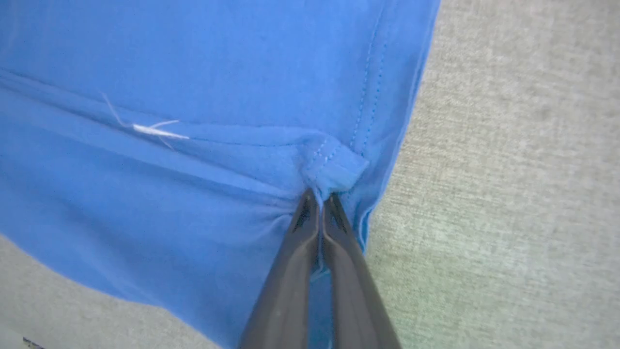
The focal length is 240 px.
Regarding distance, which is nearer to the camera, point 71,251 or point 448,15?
point 448,15

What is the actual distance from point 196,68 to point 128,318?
134 mm

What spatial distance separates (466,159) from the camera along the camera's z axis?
0.086 metres

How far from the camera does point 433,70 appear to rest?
0.085 m

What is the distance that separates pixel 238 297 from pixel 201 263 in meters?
0.022

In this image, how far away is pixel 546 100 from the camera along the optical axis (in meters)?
0.081

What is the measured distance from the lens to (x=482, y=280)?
0.291 feet

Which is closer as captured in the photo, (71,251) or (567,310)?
(567,310)

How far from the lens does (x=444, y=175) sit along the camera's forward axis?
0.087 m

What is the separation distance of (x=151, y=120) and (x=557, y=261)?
17.1 cm

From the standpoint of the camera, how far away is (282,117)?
0.309ft

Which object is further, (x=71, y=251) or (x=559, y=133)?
(x=71, y=251)

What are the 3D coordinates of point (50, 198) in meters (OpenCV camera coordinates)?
(-0.132, 0.013, 0.115)

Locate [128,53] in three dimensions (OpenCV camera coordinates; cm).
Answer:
(-8.1, -5.3, 10.3)

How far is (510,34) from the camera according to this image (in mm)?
81

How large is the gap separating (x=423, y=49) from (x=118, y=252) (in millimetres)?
158

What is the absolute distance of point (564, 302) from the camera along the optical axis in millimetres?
85

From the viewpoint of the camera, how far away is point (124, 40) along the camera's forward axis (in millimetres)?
102

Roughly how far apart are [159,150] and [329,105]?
0.076 metres

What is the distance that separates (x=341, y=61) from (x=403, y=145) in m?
0.039

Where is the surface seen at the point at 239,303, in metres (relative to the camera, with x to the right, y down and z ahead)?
(-0.031, 0.058, 0.104)
